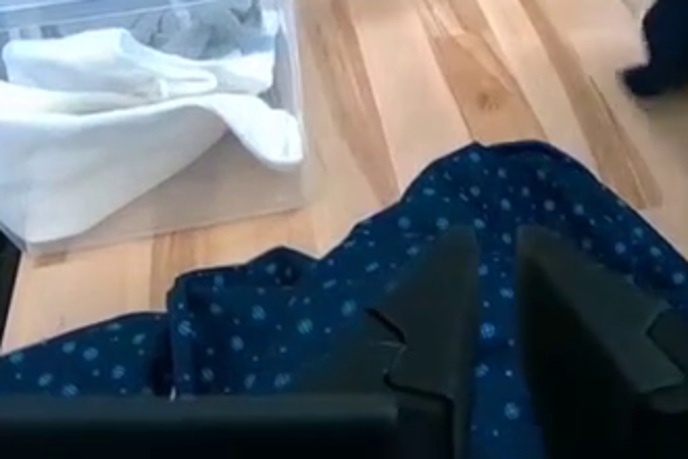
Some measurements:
[INFO] lateral correction for the small white cloth seen at [57, 153]: 171 millimeters to the left
[INFO] fingers to the small white cloth seen at [57, 153] forward along the gripper's pointing direction: 164 millimeters
